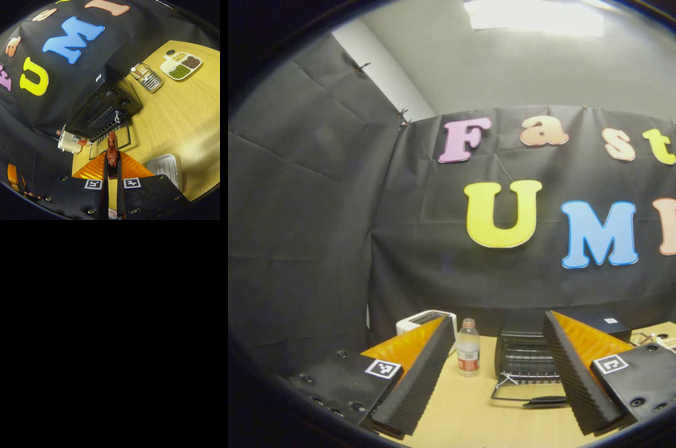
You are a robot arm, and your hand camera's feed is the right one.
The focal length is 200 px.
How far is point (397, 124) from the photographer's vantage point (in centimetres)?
137.2

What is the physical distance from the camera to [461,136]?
3.829 ft

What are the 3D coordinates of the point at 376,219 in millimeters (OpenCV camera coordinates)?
(-428, -30, 1063)

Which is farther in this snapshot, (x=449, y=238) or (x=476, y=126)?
(x=476, y=126)

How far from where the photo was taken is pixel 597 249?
663 millimetres

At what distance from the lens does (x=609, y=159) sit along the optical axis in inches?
29.80

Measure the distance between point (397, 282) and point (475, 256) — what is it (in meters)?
0.425

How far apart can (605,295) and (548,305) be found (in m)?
0.256

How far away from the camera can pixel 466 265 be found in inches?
33.37

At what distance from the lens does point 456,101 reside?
2486 mm

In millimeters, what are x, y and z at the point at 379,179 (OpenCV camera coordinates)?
(-436, -292, 1095)

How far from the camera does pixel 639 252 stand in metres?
0.574

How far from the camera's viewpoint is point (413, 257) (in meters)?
0.938

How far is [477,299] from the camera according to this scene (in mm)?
790

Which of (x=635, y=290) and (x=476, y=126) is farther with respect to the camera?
(x=476, y=126)

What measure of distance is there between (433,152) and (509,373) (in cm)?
128.7

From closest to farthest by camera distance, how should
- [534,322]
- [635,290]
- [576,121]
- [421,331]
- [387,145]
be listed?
[421,331] → [534,322] → [635,290] → [576,121] → [387,145]

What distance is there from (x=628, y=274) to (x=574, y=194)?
1.623ft

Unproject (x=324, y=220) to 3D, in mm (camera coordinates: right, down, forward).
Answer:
(-579, -20, 762)

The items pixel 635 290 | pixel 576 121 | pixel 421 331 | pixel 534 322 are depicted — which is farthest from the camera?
pixel 576 121

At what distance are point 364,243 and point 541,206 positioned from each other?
0.873 metres

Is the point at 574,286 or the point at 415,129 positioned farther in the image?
the point at 415,129

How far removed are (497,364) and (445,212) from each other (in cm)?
75.8
